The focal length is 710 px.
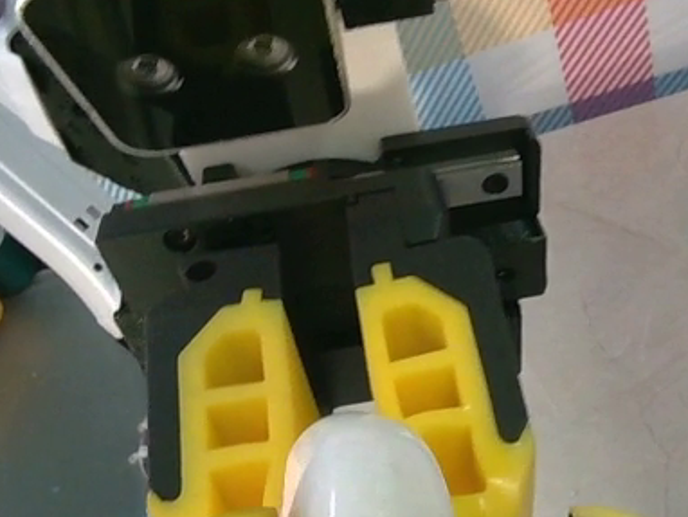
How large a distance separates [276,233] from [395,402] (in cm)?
4.6

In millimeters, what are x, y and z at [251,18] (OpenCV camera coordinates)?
(-13, -33, 101)

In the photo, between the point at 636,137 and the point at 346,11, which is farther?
the point at 636,137

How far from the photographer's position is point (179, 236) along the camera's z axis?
147 mm

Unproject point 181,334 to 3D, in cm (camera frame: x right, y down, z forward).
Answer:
(-2.9, 1.4, 13.2)

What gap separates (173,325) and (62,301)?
0.72 m

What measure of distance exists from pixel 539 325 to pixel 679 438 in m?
0.14

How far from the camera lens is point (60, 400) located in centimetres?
67.6

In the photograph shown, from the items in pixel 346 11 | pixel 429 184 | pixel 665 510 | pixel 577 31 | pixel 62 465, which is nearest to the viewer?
pixel 346 11

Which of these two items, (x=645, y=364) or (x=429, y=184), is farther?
(x=645, y=364)

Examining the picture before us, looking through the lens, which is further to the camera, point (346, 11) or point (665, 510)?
point (665, 510)

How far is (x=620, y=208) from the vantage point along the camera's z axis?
568mm

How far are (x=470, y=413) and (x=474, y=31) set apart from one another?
61.8cm

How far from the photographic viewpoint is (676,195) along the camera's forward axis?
553mm

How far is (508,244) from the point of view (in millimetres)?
163

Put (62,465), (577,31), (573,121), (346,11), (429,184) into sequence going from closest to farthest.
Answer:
(346,11) < (429,184) < (62,465) < (577,31) < (573,121)

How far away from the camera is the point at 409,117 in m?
0.16

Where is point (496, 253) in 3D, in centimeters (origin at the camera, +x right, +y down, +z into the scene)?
(3.6, -0.1, 16.5)

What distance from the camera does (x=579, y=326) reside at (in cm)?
50.0

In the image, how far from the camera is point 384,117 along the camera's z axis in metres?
0.15

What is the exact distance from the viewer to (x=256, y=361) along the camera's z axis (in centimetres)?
13.0

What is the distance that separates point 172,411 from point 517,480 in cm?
5.9

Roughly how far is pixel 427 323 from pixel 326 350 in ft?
0.14
